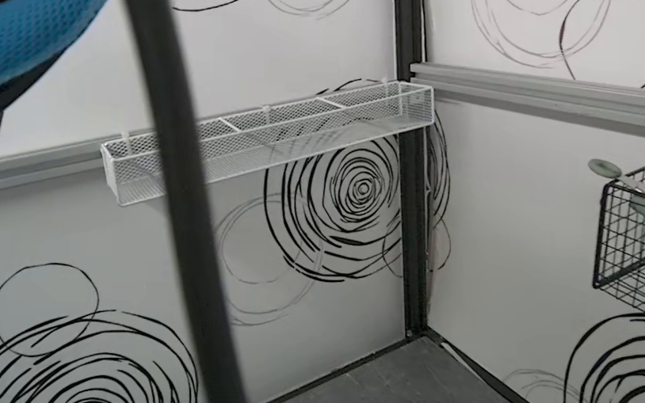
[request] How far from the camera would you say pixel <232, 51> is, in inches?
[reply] 27.3 in
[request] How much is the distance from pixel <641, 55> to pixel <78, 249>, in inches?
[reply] 26.7 in
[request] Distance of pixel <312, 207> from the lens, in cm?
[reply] 82.9 cm
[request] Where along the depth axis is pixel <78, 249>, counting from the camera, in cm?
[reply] 66.6 cm
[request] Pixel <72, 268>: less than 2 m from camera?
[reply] yes
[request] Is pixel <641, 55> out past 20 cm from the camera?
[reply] yes
